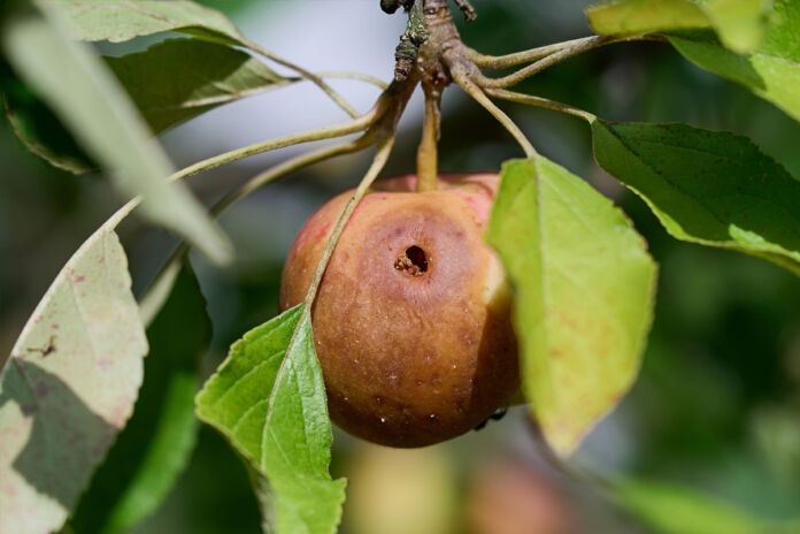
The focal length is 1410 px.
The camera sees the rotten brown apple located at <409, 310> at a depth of 28.2 centimeters.
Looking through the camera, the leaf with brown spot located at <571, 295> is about 25.0 centimeters away.
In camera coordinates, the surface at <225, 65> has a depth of 34.5 centimeters.
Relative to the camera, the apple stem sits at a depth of 31.4 centimeters.
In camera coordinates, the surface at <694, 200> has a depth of 28.1 centimeters.
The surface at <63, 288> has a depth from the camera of 29.3 centimeters.
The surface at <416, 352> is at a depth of 28.2 centimeters.
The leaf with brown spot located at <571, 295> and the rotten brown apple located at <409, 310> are 4.3 centimeters apart.
